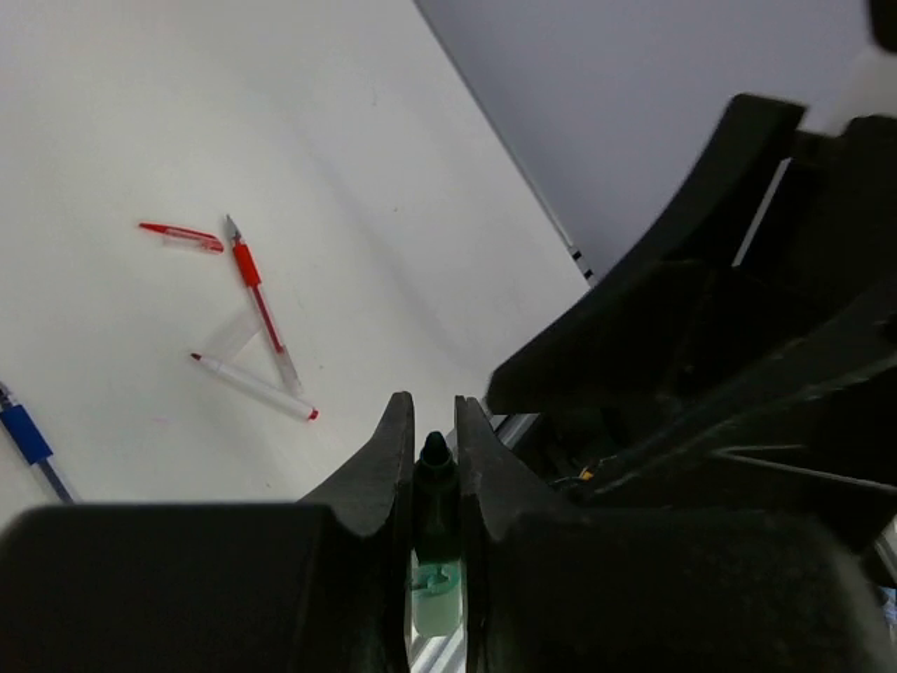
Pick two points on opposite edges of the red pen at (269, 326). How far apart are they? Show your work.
Actual span ≈ 13.5 cm
Edges: (227, 216), (296, 394)
Apparent span = √((296 - 227)² + (394 - 216)²) = 191 px
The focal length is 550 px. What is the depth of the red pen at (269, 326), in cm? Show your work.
Depth = focal length × actual span / apparent span = 550 × 13.5 / 191 = 38.9 cm
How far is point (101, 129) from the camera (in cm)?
34.5
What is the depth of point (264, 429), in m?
0.348
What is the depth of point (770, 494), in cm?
13.3
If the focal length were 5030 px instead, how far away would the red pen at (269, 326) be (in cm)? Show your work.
Depth = focal length × actual span / apparent span = 5030 × 13.5 / 191 = 355.5 cm
